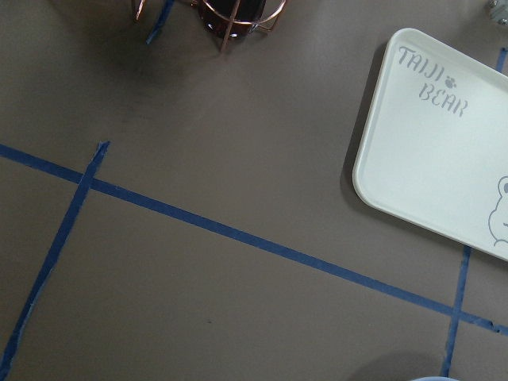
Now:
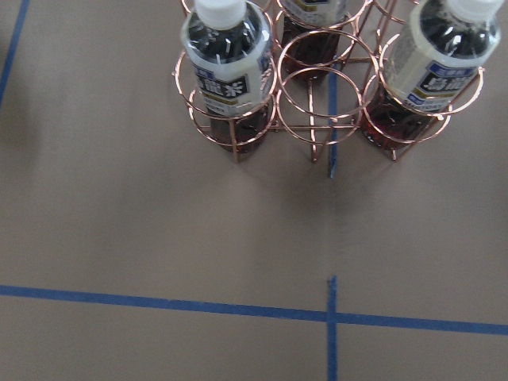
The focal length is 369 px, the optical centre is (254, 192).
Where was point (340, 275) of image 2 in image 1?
[114, 143]
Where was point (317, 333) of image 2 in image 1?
[62, 193]
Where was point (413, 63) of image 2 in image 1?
out of view
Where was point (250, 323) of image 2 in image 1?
out of view
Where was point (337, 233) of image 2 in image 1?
[130, 101]
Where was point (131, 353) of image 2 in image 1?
out of view
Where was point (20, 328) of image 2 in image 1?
out of view
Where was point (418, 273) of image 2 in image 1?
[200, 168]
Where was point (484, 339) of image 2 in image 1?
[239, 249]
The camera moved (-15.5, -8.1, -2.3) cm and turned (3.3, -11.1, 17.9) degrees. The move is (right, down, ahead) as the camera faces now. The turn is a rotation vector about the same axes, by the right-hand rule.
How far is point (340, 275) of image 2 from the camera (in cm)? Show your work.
Same point in image 1: (114, 143)
Lens distortion: small
With the camera's turn undone = (114, 143) rotated by (-3.3, 11.1, -17.9) degrees = (186, 198)
Shift in x = 186 - 340 = -154 px
Pixels from centre = 186 - 254 = -68 px
Depth = (focal length × move right - pixels from centre × move ahead) / shift = (369 × (-15.5) - (-68) × (-2.3)) / (-154) = (-5719.5 - 156.4) / (-154) = -5875.9 / (-154) = 38.2 cm
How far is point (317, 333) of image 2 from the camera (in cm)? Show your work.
Same point in image 1: (62, 193)
Lens distortion: small
With the camera's turn undone = (62, 193) rotated by (-3.3, 11.1, -17.9) degrees = (155, 258)
Shift in x = 155 - 317 = -162 px
Pixels from centre = 155 - 254 = -99 px
Depth = (focal length × move right - pixels from centre × move ahead) / shift = (369 × (-15.5) - (-99) × (-2.3)) / (-162) = (-5719.5 - 227.7) / (-162) = -5947.2 / (-162) = 36.7 cm
